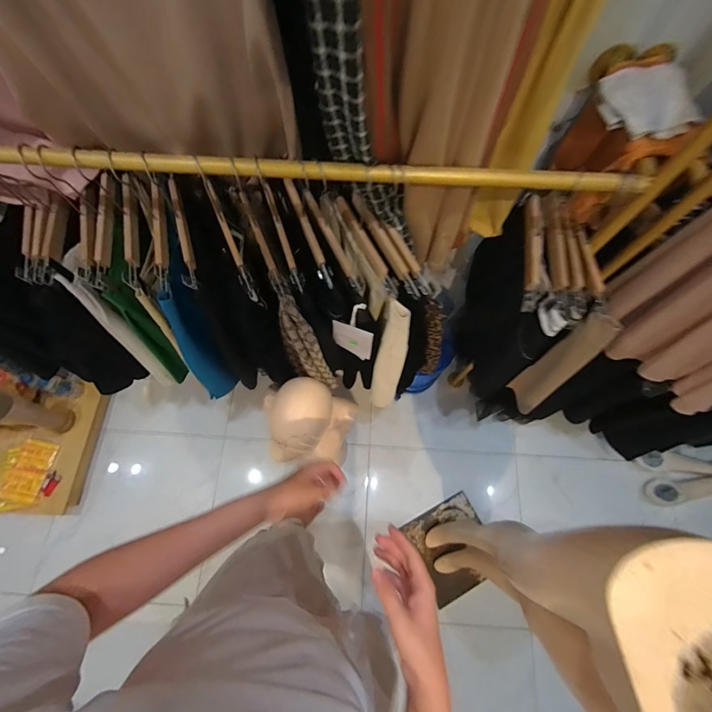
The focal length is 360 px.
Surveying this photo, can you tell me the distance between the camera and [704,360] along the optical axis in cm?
70.4

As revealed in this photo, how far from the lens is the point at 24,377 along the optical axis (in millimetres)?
1231

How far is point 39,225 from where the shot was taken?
655 millimetres

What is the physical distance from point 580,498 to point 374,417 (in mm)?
841

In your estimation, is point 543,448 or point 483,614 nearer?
point 483,614

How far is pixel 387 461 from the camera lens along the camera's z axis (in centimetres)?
141.4

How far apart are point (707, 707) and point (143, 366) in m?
1.09

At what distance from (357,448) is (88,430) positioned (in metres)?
1.04

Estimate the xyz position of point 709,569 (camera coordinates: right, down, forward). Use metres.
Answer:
(0.345, 0.208, 0.347)

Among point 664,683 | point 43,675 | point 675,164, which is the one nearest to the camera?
point 43,675

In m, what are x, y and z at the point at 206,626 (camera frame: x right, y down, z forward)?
(-0.178, 0.320, 0.423)

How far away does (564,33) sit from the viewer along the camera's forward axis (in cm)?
47.7

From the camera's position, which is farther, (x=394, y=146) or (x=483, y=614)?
(x=483, y=614)

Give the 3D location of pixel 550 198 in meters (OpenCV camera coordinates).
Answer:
(0.371, -0.300, 0.679)

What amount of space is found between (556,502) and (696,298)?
1002 mm

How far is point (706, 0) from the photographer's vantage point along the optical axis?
1.821 feet

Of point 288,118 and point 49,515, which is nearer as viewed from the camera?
point 288,118

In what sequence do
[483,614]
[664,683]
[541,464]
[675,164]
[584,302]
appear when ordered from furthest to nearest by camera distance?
1. [541,464]
2. [483,614]
3. [584,302]
4. [675,164]
5. [664,683]

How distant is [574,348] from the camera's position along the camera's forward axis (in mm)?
698

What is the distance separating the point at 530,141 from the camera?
0.62m

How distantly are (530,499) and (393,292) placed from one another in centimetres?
115.9

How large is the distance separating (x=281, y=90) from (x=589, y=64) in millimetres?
552

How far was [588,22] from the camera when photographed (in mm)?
455
